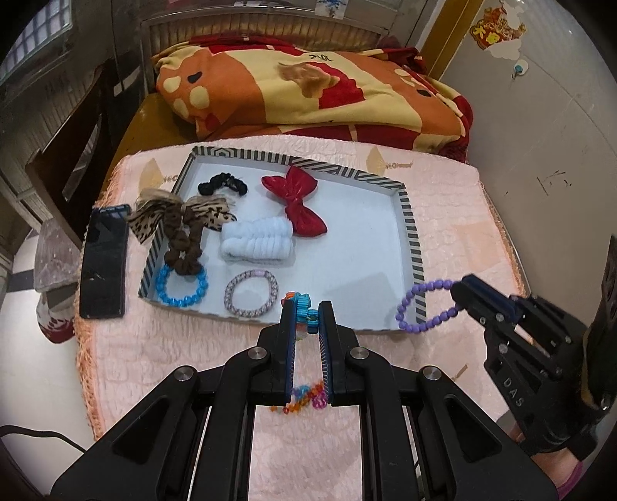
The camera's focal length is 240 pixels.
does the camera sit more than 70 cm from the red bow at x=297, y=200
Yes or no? No.
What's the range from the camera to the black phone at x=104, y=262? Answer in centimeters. 22.4 cm or so.
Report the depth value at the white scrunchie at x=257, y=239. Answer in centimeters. Around 25.4 cm.
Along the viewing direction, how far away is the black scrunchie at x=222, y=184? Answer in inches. About 11.3 in from the camera.
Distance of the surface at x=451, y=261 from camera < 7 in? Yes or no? No.
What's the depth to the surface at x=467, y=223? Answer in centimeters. 40.3 cm.
